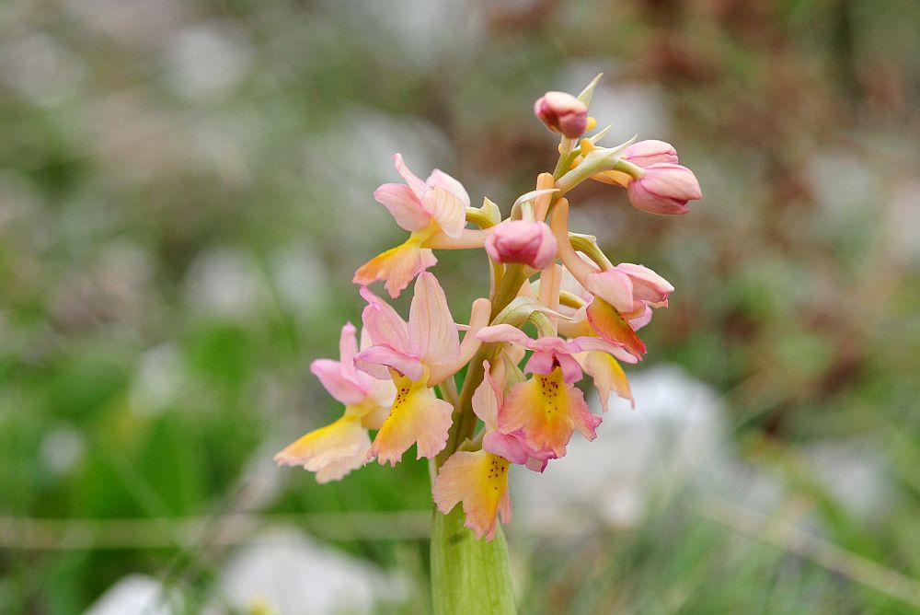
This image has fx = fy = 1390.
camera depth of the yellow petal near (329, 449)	17.5 cm
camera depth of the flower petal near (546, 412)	15.9 cm
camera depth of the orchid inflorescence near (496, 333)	15.8 cm
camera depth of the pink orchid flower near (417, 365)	16.6 cm
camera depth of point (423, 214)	16.9 cm
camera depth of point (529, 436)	15.8 cm
